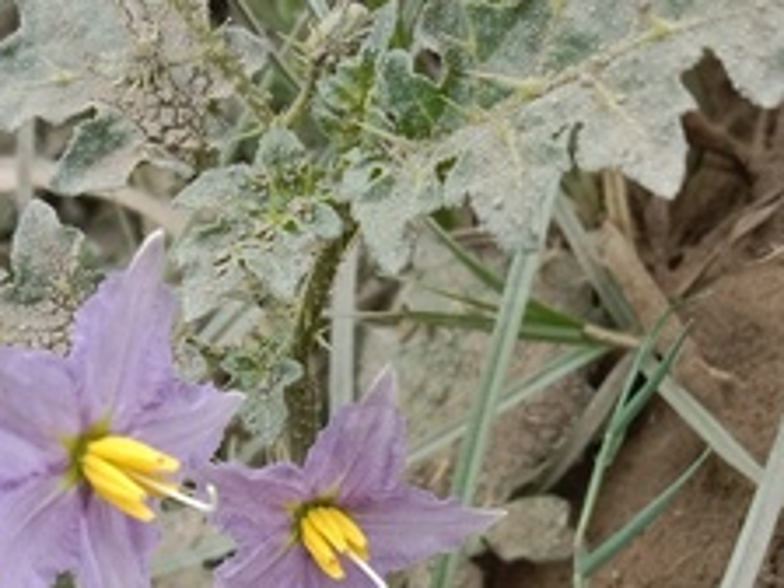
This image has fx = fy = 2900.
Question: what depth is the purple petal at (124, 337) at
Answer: approx. 21.1cm

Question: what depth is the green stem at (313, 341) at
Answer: approx. 23.5cm

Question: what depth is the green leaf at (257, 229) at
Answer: approx. 22.5cm

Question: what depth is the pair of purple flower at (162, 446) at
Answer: approx. 21.4cm

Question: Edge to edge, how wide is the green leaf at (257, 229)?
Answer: approx. 1.1cm

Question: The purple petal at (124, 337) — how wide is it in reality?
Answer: approx. 0.7cm

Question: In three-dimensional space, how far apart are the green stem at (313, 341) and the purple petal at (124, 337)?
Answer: approx. 2.8cm

